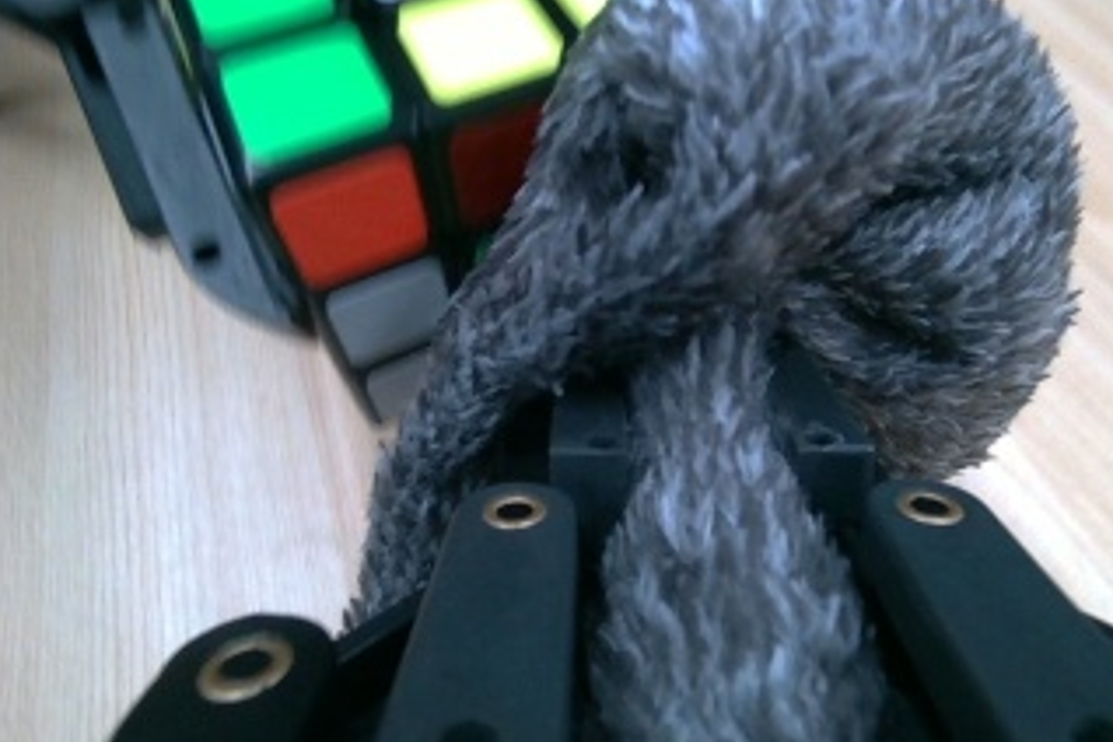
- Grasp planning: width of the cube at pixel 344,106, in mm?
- About 15 millimeters.
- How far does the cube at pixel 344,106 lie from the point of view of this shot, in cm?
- The camera is 7.7 centimeters from the cube at pixel 344,106.
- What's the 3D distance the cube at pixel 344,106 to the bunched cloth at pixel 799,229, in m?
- About 0.047 meters, straight-line.
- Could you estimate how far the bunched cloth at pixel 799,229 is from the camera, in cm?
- The camera is 7.2 centimeters from the bunched cloth at pixel 799,229.
